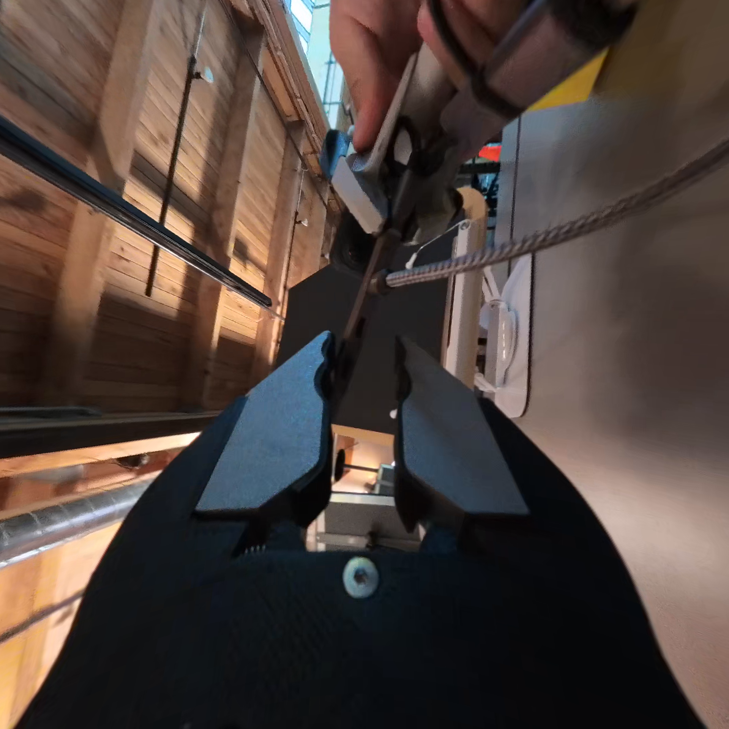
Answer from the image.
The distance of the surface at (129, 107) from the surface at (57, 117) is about 45cm.
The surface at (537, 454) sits 8cm from the camera.
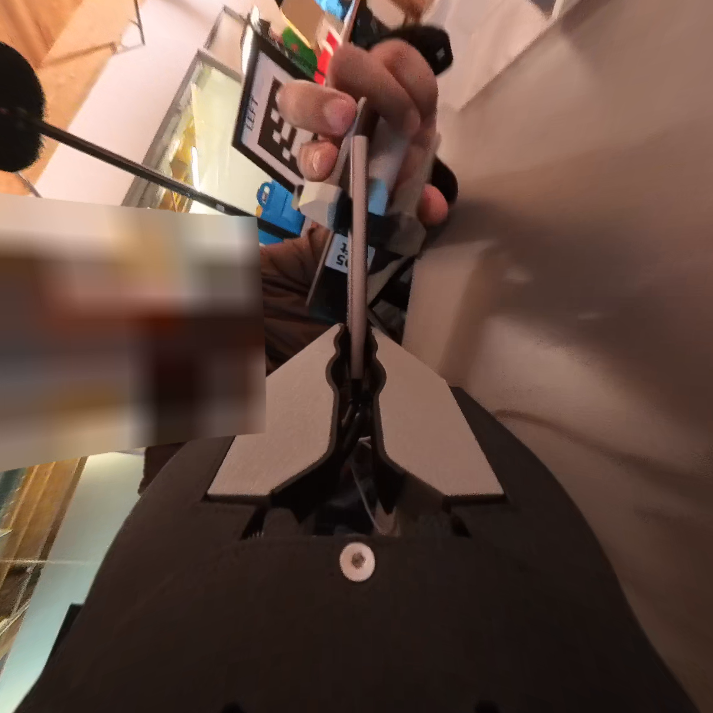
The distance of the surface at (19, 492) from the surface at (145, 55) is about 520cm.
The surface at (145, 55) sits 350cm from the camera.
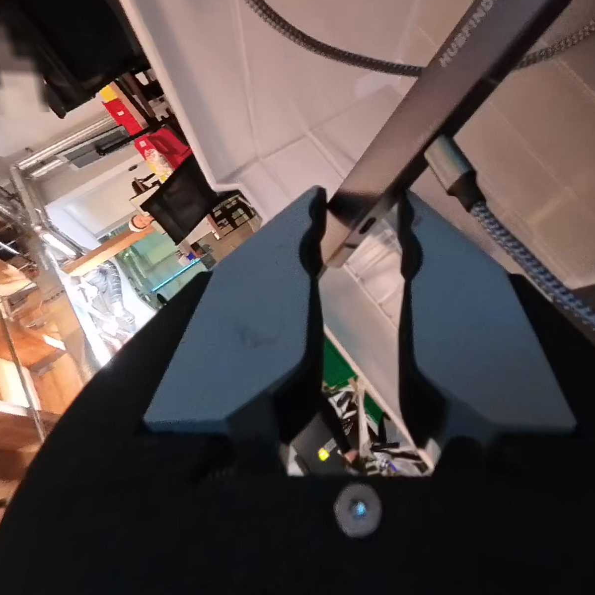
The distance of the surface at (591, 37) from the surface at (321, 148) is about 12cm.
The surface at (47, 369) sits 575cm from the camera.
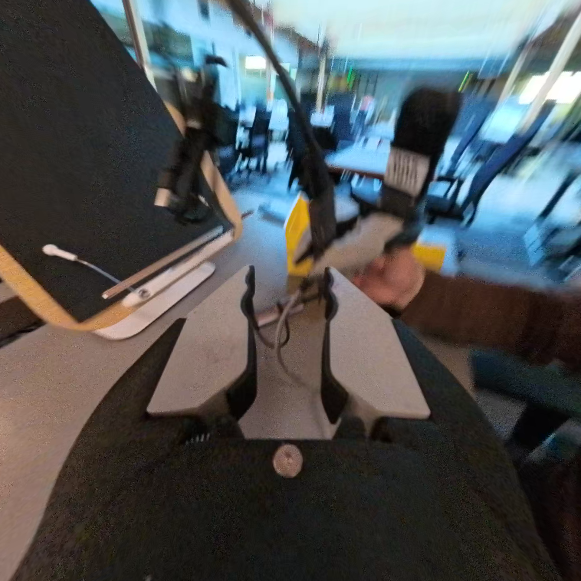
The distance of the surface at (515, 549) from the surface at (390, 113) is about 641cm.
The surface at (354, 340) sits 8cm from the camera.
